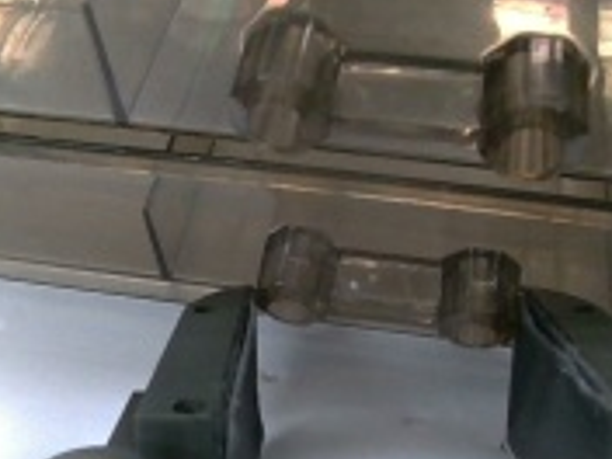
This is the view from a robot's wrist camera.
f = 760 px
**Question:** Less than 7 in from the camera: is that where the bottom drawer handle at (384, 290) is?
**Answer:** yes

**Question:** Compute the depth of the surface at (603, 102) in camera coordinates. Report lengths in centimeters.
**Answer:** around 8.2 cm

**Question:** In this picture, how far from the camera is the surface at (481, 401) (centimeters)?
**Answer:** around 11.3 cm

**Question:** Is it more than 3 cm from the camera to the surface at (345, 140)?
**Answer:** yes

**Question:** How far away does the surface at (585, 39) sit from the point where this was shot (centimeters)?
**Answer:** around 7.6 cm

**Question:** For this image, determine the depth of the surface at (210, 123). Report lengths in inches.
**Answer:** around 3.1 in

